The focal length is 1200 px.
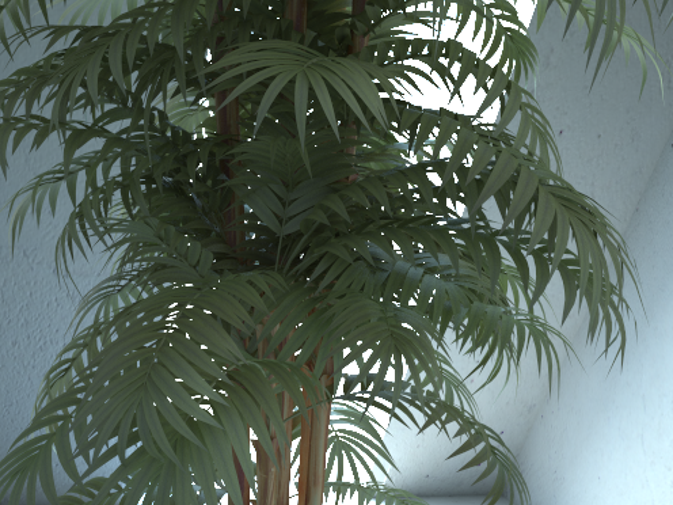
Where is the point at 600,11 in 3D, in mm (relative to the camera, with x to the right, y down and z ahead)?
(220, -202, 1032)

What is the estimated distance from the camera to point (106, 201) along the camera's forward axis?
4.75 ft

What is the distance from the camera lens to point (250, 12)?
1.50m

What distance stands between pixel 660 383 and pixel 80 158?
69.4 inches

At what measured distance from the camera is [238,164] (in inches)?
57.7

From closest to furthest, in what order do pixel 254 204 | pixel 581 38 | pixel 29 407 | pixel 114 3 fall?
pixel 254 204, pixel 114 3, pixel 581 38, pixel 29 407

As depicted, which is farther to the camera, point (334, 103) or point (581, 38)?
point (581, 38)

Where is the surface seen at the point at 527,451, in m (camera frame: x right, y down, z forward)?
(0.55, 0.57, 3.49)

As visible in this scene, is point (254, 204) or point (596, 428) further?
point (596, 428)

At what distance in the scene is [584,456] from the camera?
3168mm

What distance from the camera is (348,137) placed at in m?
1.43

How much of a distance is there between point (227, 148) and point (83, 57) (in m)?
0.19

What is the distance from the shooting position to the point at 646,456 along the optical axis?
2.88m

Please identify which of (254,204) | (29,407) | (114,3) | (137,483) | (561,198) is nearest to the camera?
(137,483)

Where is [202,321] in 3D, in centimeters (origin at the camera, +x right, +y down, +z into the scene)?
(-12, 6, 110)

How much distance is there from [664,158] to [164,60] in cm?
179

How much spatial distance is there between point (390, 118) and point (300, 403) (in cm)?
30

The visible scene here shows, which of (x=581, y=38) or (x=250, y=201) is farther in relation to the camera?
(x=581, y=38)

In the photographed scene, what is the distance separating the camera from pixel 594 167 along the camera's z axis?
2855mm

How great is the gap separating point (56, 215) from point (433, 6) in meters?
1.56

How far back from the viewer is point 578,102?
8.91 feet

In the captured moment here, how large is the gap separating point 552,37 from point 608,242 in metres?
1.57

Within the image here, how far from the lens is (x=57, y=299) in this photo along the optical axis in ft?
9.11
